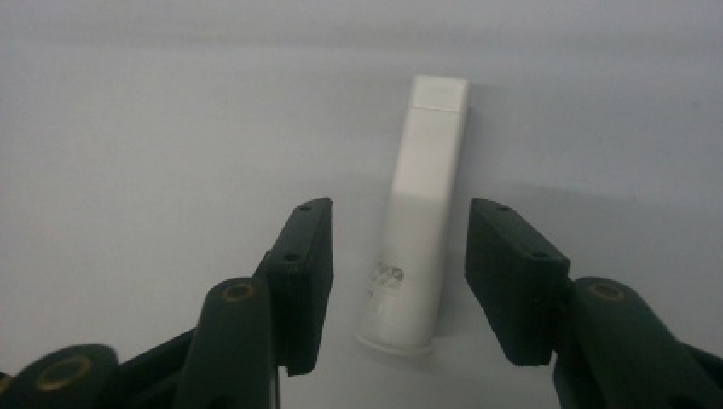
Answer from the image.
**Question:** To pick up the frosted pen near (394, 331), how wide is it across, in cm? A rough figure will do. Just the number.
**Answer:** 2

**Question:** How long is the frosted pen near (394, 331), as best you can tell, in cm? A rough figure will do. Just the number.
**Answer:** 9

